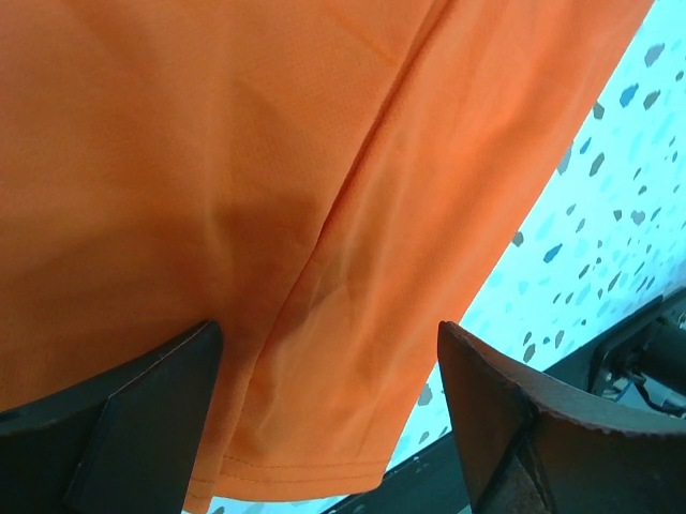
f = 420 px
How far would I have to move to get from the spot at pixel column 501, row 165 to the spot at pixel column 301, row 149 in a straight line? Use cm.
About 10.4 centimeters
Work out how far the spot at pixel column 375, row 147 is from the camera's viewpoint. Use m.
About 0.146 meters
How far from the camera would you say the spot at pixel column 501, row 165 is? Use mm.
About 189 millimeters
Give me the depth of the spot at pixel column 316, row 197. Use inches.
About 5.3 inches
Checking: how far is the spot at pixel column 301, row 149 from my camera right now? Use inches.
About 5.0 inches
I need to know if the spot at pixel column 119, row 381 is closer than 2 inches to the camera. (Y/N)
N
